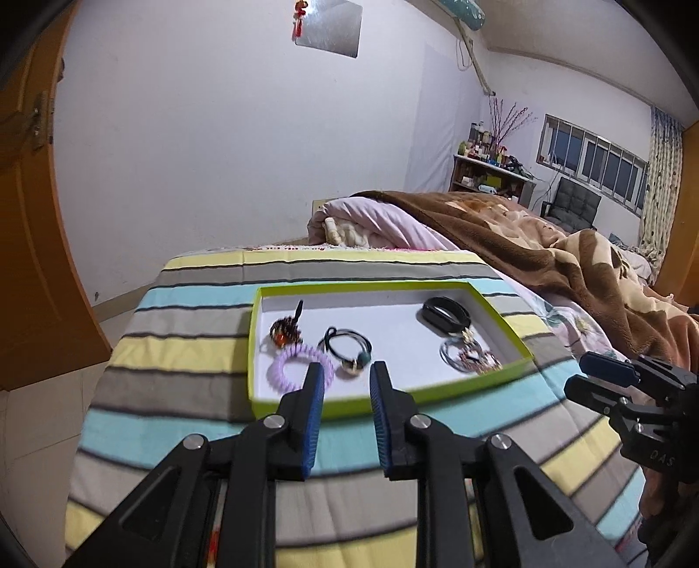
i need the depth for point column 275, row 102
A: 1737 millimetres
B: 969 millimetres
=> B
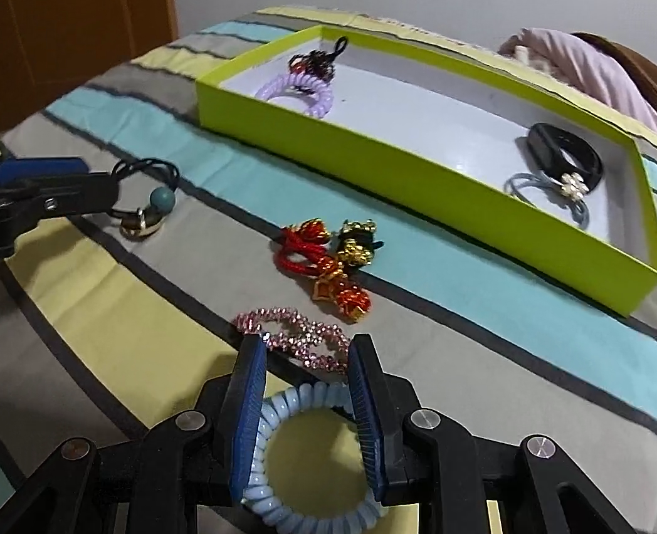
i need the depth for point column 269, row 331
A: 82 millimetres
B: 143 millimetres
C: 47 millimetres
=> B
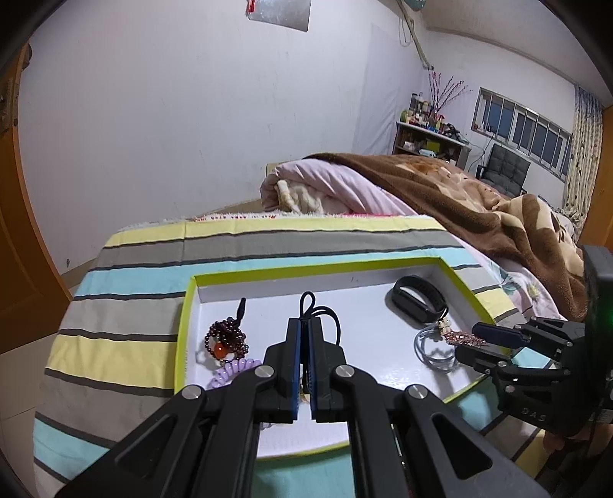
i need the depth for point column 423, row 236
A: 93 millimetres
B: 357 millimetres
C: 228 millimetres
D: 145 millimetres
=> B
